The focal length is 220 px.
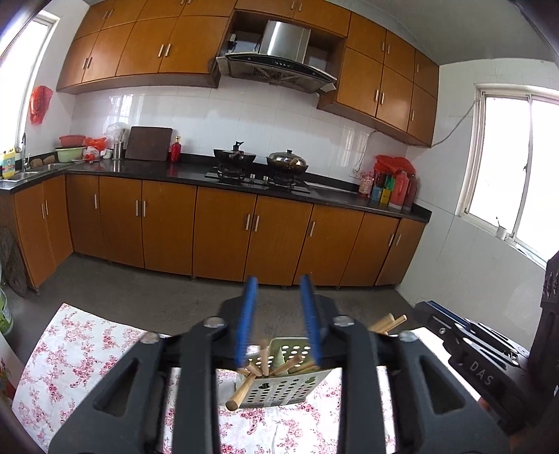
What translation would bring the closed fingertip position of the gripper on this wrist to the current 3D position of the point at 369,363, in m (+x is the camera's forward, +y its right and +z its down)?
(-0.072, 0.031, 0.012)

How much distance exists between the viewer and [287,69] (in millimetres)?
1165

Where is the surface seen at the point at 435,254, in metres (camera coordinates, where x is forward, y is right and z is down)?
(1.524, 1.380, 0.240)

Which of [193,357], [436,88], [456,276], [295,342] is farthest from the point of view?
[436,88]

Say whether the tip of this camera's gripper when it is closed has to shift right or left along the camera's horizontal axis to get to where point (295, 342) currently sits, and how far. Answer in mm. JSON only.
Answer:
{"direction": "right", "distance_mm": 25}

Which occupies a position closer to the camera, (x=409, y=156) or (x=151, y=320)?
(x=151, y=320)

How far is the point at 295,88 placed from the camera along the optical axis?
1.59 metres

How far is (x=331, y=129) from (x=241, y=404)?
2005 millimetres

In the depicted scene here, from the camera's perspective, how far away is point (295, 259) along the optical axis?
154.5 cm

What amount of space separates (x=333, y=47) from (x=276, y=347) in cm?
211.5

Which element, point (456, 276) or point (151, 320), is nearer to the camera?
point (151, 320)

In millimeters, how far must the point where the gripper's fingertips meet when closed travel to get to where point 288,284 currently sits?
1557

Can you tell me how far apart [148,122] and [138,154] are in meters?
0.31

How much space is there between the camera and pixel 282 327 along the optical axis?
126.6 cm

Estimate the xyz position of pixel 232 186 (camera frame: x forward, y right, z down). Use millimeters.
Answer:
(1271, -278, -243)

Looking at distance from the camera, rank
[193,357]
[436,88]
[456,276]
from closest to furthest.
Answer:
[193,357]
[456,276]
[436,88]

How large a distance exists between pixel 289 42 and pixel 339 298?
2.07 metres

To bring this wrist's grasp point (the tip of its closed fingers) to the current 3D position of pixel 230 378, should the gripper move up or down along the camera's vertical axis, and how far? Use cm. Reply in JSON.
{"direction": "down", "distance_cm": 24.7}

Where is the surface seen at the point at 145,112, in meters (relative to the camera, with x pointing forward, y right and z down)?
(1.436, -1.171, -1.007)

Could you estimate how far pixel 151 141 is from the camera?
1483 millimetres

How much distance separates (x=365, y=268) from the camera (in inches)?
67.03

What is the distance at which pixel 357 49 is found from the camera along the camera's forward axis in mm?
1193

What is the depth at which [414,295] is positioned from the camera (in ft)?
5.50

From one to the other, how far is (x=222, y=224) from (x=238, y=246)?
18.6cm

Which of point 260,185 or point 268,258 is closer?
point 260,185

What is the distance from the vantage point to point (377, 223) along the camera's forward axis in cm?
155.3
